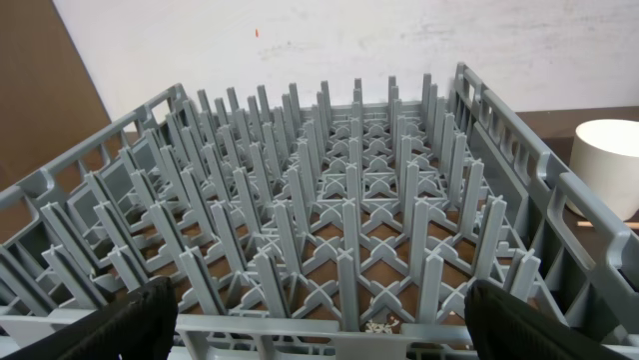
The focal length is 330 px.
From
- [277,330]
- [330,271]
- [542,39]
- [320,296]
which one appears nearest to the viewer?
[277,330]

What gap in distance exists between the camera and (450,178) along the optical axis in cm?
37.1

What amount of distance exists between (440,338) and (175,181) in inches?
14.27

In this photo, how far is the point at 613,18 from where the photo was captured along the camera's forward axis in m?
0.482

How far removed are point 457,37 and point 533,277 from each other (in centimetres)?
45.0

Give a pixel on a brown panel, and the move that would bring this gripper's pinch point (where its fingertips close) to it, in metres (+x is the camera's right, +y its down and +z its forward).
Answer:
[40, 119], offset (-0.463, -0.134, 0.433)

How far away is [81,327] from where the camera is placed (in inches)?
2.50

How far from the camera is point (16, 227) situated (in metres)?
0.331

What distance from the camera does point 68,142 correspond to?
577 millimetres

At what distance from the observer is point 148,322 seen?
81 mm

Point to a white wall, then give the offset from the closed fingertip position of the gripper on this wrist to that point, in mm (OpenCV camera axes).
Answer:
(400, 40), offset (131, -264, 436)

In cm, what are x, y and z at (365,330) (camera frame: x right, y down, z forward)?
(3.5, 11.8, 25.4)

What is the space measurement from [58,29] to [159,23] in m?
0.179

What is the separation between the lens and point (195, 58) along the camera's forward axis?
1.916ft

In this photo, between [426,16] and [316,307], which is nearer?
[316,307]

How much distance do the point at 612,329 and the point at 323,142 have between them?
37.6cm

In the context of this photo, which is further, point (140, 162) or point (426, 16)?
point (426, 16)

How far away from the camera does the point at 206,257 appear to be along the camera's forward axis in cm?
33.4

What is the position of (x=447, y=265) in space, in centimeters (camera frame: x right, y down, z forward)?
(11.5, 7.8, 29.6)
